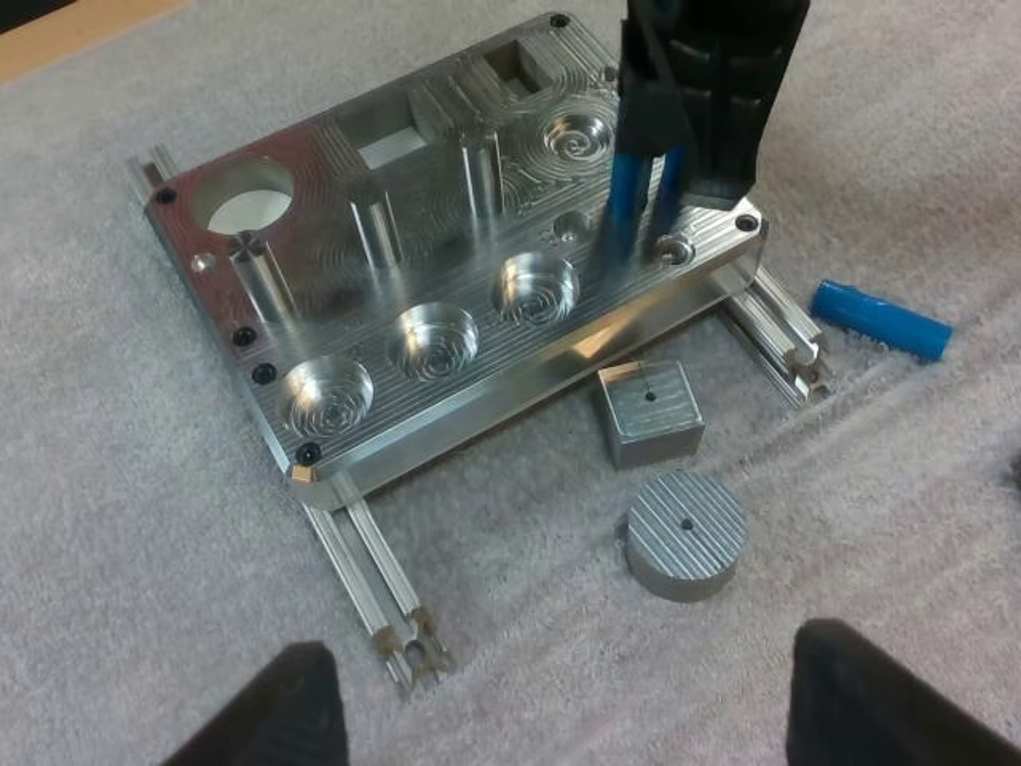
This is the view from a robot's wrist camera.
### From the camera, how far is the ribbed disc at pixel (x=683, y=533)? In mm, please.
407 mm

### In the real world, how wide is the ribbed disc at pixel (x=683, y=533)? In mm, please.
49 mm

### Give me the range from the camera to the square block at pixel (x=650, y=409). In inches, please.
17.1 in

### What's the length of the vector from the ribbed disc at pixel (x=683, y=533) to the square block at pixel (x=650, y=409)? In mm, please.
60 mm

